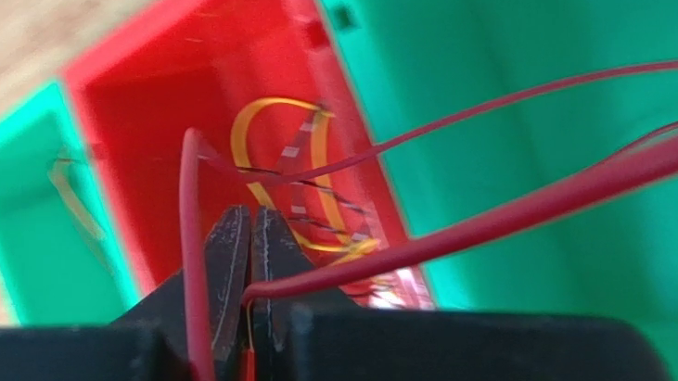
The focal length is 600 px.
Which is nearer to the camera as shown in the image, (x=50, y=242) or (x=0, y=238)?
(x=0, y=238)

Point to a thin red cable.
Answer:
(570, 193)

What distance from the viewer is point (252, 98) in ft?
0.871

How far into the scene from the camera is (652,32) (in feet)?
0.604

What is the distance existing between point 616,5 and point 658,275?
85mm

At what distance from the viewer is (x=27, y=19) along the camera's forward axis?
354 mm

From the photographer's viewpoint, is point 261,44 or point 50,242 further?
point 50,242

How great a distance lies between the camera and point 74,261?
1.048ft

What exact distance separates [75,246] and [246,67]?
14.9 centimetres

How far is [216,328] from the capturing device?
7.7 centimetres

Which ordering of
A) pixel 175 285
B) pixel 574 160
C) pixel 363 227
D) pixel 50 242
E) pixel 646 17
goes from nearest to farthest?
pixel 175 285, pixel 646 17, pixel 574 160, pixel 363 227, pixel 50 242

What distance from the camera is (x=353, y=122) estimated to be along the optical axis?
155mm

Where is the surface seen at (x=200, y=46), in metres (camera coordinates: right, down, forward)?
(-0.053, -0.055, 0.222)

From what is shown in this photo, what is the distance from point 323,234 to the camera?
10.40 inches

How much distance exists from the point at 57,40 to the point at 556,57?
28.5 centimetres

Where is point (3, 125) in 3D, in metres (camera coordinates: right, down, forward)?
(-0.153, -0.029, 0.252)

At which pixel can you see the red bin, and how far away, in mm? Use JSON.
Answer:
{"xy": [147, 159], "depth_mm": 231}

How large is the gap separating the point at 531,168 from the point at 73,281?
0.243m

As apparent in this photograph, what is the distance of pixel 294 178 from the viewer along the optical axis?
26.1 cm
